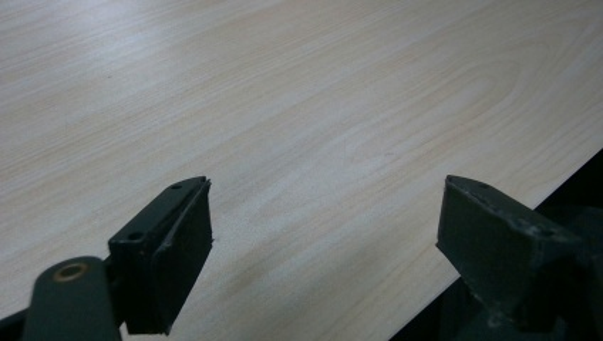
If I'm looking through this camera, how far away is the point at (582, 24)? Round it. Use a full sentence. The camera sees the point at (582, 24) at a depth of 23 centimetres.
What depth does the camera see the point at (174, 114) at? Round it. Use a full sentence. The point at (174, 114) lies at roughly 16 centimetres from the camera.
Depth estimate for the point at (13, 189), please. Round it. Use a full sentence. The camera sees the point at (13, 189) at a depth of 14 centimetres.
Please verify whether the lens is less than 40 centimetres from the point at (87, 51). yes
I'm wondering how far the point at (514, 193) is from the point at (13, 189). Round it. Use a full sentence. The segment joining the point at (13, 189) and the point at (514, 193) has a length of 23 centimetres.
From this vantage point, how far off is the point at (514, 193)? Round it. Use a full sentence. Seen from the camera, the point at (514, 193) lies at a depth of 15 centimetres.
